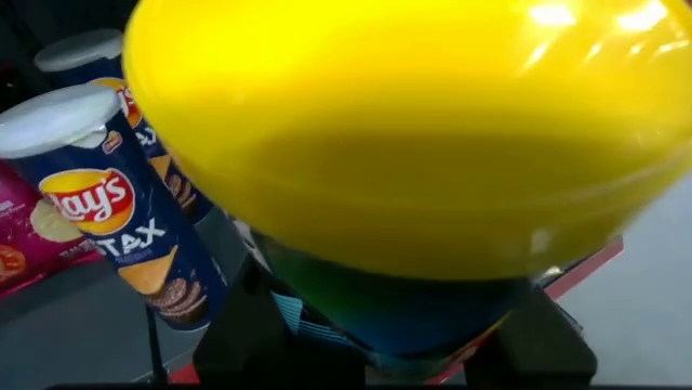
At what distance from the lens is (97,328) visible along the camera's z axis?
32.8cm

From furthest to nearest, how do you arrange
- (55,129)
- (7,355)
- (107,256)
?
(7,355), (107,256), (55,129)

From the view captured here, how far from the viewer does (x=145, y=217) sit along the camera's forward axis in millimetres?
223

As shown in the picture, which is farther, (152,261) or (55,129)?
(152,261)

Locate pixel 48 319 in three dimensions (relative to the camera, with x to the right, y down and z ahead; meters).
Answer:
(-0.300, 0.115, 0.346)

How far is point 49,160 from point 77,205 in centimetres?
3.0

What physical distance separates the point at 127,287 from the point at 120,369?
9.3 centimetres

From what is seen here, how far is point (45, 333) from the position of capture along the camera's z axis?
334 mm

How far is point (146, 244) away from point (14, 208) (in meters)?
0.224

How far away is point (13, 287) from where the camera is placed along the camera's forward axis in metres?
0.373

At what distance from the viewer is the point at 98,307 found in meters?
0.347

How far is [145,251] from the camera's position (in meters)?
0.236

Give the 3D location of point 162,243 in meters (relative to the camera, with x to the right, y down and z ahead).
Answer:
(-0.128, 0.028, 0.240)

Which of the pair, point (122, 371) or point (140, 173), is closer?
point (140, 173)

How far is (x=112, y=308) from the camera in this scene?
344mm

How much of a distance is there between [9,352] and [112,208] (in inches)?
9.93

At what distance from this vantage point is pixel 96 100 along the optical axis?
18.5cm

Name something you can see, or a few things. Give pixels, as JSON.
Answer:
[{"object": "yellow-lidded can", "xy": [411, 141]}]
